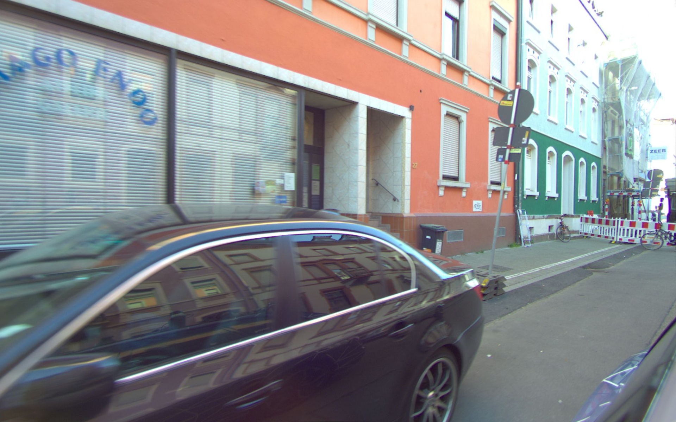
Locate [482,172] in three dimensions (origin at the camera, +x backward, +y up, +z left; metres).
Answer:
(-10.86, 1.03, -4.63)

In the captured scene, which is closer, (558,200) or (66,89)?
(66,89)

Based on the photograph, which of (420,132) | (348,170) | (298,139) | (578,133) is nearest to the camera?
(298,139)

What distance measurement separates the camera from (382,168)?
8833mm

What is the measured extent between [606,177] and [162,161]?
26534 millimetres

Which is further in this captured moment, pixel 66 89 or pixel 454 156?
pixel 454 156

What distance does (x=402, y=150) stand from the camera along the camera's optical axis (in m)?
8.35

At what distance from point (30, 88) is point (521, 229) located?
13.3 meters

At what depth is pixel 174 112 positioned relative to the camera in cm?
481

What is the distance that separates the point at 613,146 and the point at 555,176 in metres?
10.4

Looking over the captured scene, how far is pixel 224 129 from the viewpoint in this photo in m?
5.50

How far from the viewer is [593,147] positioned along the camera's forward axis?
19.1m

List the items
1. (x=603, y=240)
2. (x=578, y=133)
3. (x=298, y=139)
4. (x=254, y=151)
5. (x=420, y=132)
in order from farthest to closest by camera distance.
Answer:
(x=578, y=133) > (x=603, y=240) > (x=420, y=132) > (x=298, y=139) > (x=254, y=151)

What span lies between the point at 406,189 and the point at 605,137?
19.1 metres

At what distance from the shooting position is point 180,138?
5105 millimetres

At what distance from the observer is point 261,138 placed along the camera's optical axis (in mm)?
5949

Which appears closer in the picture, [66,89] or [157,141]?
[66,89]

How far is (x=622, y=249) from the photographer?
41.2 ft

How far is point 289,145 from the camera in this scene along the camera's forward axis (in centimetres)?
637

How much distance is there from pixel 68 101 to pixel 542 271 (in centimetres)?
911

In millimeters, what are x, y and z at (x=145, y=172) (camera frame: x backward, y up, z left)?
(-4844, 465, 2599)

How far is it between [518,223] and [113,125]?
1236cm

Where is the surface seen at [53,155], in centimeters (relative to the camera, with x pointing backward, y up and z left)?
(-414, 59, 332)
